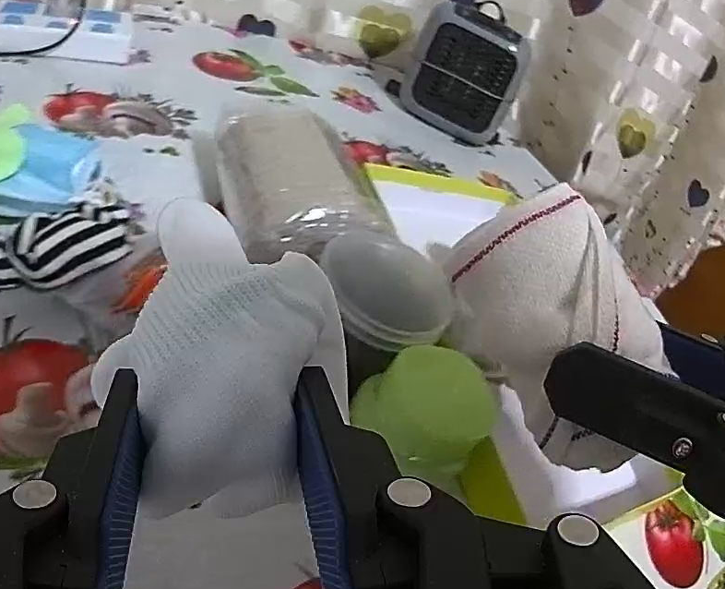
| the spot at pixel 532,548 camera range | 8.1 cm. |
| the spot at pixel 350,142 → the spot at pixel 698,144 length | 76.9 cm. |
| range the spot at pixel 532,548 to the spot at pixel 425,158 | 48.9 cm. |
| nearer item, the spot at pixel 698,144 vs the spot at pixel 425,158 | The spot at pixel 425,158. |
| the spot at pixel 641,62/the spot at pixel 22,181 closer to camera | The spot at pixel 22,181. |
